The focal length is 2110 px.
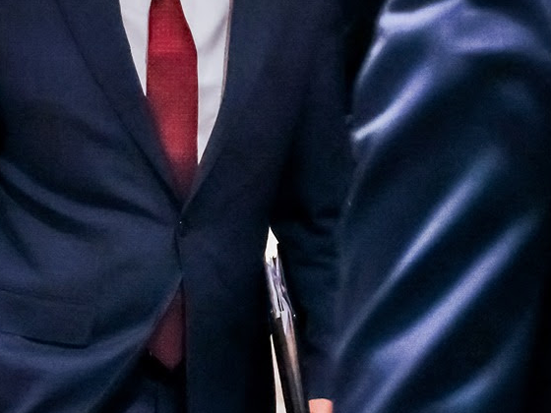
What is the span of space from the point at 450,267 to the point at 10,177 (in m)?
1.91

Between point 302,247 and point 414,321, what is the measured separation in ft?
6.30

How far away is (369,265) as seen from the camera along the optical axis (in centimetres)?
158

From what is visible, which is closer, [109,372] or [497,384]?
[497,384]

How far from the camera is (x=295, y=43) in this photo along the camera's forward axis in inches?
135

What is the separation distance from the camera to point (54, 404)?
10.8 ft

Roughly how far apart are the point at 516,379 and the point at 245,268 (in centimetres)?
184

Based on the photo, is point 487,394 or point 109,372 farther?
point 109,372

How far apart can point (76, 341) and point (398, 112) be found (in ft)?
5.95

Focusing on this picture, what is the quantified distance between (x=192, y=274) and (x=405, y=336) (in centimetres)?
177

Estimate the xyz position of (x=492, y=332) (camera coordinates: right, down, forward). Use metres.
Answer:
(0.16, 0.09, 1.53)

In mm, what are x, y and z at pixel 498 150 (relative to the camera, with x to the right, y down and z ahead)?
(159, -40, 1512)

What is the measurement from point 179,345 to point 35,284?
246 millimetres

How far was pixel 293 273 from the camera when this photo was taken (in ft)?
11.4

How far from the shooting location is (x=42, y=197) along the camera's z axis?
331 centimetres

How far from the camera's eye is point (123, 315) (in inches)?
130

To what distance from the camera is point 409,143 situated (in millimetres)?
1543

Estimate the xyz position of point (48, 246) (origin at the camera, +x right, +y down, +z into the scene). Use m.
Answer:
(-0.36, 0.06, 3.31)

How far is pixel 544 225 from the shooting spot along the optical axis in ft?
5.05

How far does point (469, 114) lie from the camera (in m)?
1.52

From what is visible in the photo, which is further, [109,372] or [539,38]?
[109,372]
